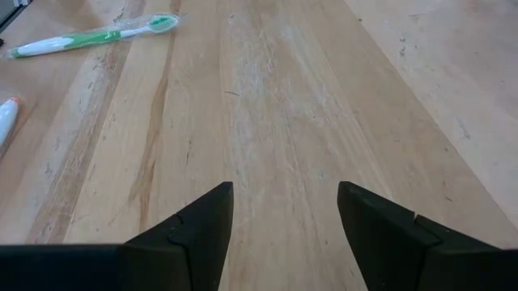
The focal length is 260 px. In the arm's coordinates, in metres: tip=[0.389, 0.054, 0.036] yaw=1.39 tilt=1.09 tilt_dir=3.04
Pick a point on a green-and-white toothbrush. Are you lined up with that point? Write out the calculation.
Green-and-white toothbrush: pixel (163, 23)
Where the gripper would land if lowered vertically: (290, 228)
Offset right in the picture ~ -0.116 m
Offset up in the picture ~ 0.219 m
Picture right, in the arm's axes = (cos(yaw), sin(yaw)) = (cos(1.39), sin(1.39)) = (0.180, 0.984)
Picture up, in the arm's axes = (-sin(yaw), cos(yaw)) = (-0.984, 0.180)
Move = offset right * picture right + offset up * picture up = -0.116 * (0.180, 0.984) + 0.219 * (-0.984, 0.180) = (-0.236, -0.075) m
New position = tip + move = (0.389, 0.054) + (-0.236, -0.075) = (0.153, -0.021) m
Length of the move = sqrt((-0.236)**2 + (-0.075)**2) = 0.248 m
Lined up (within 0.02 m)? 0.248 >= 0.02, so no
